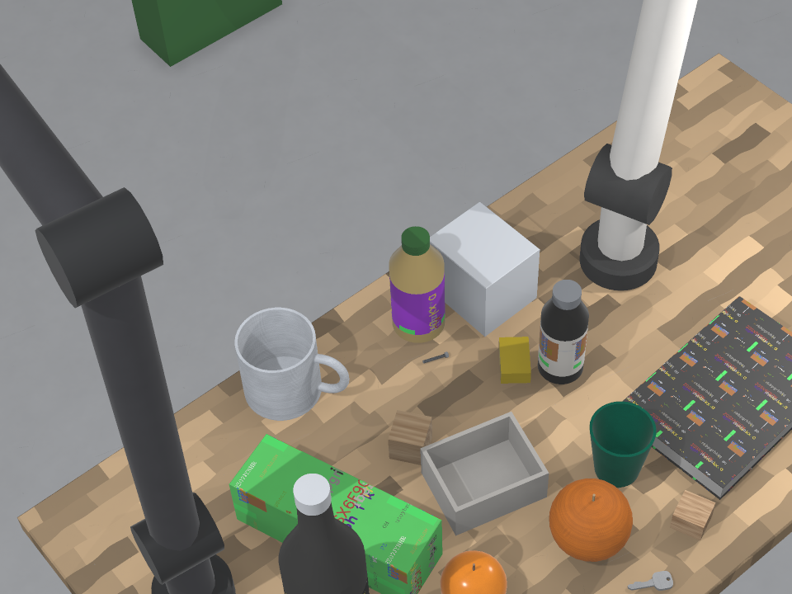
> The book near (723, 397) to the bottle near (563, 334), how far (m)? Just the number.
0.19
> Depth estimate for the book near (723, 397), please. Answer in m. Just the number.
1.61
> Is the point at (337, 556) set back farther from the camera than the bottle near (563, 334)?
No
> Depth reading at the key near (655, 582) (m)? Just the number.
1.50
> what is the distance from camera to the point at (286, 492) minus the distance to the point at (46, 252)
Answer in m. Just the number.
0.46
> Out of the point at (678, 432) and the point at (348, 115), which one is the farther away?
point at (348, 115)
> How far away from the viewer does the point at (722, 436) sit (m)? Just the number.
1.58
